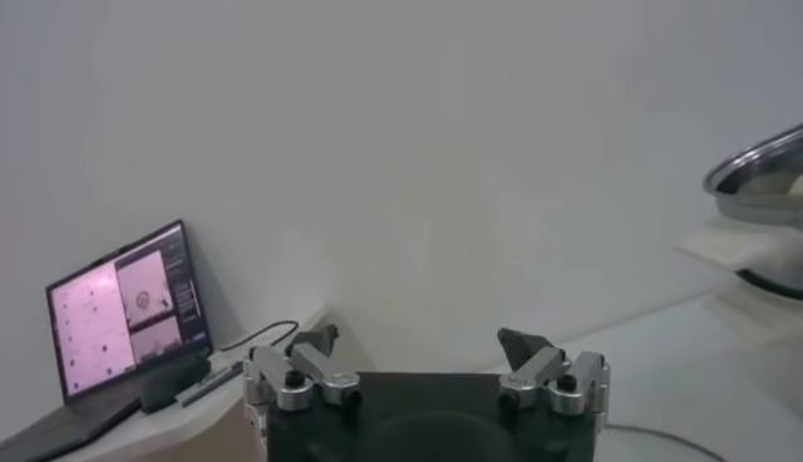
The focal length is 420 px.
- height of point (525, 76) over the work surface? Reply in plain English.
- Its height is 0.380 m.
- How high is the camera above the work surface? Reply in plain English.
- It's 0.277 m up.
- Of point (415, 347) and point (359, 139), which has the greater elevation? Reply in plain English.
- Point (359, 139) is higher.
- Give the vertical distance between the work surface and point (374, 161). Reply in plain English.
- It's 0.363 m up.
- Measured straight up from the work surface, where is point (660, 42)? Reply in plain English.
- It's 0.343 m up.
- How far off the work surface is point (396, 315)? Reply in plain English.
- Its height is 0.127 m.
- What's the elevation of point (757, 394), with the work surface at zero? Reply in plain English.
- It's 0.000 m up.
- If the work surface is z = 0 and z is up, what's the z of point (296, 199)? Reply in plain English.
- Its height is 0.364 m.
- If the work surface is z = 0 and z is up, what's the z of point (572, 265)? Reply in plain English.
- It's 0.103 m up.
